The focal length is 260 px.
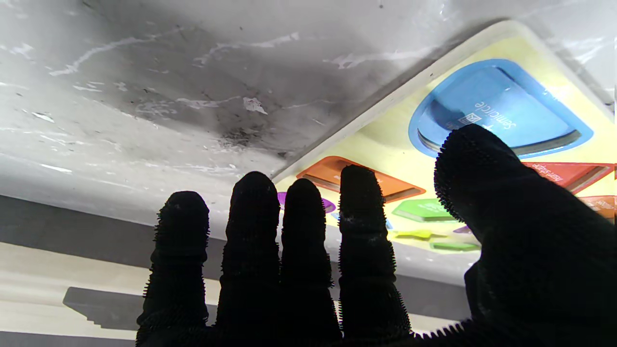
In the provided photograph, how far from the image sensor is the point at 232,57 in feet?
0.248

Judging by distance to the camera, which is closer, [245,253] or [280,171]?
[245,253]

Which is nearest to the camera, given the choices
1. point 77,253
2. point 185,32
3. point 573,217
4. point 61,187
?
point 573,217

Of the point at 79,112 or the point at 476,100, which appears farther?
the point at 79,112

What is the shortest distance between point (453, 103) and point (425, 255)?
0.342m

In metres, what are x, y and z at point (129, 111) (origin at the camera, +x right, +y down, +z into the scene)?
(-0.073, -0.027, 0.110)

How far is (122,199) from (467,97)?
307 millimetres

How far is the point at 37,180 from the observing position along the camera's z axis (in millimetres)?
240

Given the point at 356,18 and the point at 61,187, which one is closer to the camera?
the point at 356,18

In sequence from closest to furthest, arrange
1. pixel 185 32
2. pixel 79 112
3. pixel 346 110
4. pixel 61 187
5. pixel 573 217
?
pixel 573 217 → pixel 185 32 → pixel 346 110 → pixel 79 112 → pixel 61 187

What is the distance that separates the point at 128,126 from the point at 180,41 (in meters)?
0.069

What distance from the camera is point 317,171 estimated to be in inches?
5.17

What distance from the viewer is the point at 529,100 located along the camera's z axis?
0.073m

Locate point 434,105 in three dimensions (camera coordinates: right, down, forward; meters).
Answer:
(0.040, -0.022, 0.081)

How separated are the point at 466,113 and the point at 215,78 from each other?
0.080 m

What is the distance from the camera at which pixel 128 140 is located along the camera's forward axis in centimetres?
13.6

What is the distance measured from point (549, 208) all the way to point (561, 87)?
0.135 feet

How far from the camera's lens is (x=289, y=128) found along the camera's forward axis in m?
0.107

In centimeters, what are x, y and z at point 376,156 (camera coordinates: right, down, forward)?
(3.0, -0.8, 10.9)

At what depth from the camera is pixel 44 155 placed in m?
0.173

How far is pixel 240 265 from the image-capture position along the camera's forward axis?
9.0 cm

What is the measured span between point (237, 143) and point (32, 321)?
0.419 metres

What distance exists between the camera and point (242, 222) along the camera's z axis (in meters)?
0.096
